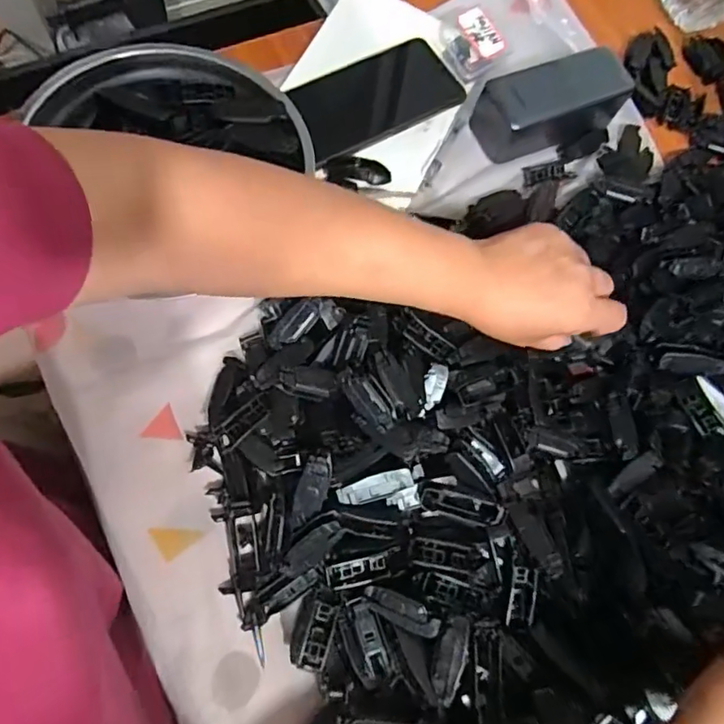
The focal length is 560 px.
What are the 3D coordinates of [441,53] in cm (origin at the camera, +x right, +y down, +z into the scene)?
(7.3, -28.0, 50.5)

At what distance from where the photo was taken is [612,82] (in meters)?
0.461

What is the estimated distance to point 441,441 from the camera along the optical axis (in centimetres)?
37.7

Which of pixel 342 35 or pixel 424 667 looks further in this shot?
pixel 342 35

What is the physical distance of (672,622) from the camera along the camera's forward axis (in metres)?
0.357

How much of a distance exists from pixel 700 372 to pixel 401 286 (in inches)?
9.37

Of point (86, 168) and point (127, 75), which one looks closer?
point (86, 168)

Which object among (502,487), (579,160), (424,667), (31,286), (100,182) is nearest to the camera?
(31,286)

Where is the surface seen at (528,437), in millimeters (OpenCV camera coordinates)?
(120, 55, 401)

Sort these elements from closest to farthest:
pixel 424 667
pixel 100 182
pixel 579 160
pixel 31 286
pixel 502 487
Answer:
pixel 31 286 < pixel 100 182 < pixel 424 667 < pixel 502 487 < pixel 579 160

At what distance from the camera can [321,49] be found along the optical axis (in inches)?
19.29

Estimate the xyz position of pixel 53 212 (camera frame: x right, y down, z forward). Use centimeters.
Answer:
(-11.5, -5.6, 20.8)

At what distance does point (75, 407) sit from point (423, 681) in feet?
0.940

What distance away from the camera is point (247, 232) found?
0.267 metres

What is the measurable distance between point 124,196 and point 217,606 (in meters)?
0.257

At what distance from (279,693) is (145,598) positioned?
0.103m

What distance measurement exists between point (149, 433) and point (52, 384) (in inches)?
3.10

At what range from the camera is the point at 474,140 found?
49.9 cm

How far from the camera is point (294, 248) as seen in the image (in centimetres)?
28.1

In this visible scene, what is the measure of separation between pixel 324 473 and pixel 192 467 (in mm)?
97

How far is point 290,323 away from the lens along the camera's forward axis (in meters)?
0.392

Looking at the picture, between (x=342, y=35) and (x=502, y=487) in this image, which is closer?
(x=502, y=487)

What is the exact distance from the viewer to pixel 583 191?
472 mm
